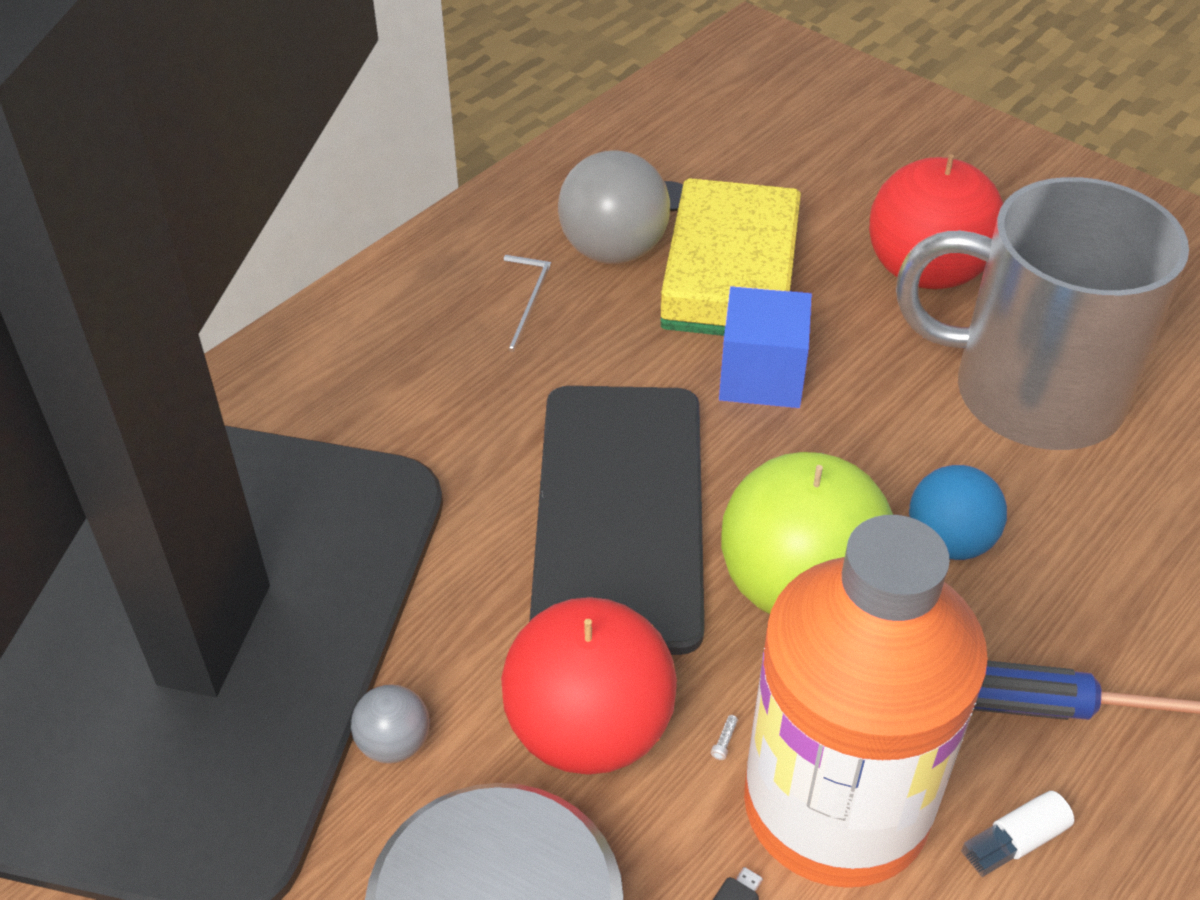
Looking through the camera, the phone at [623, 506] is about 61.3 cm away.
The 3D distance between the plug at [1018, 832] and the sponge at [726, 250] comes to 32.0 cm.
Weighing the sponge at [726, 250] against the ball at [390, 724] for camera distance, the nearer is the ball.
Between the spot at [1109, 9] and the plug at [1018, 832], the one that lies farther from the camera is the spot at [1109, 9].
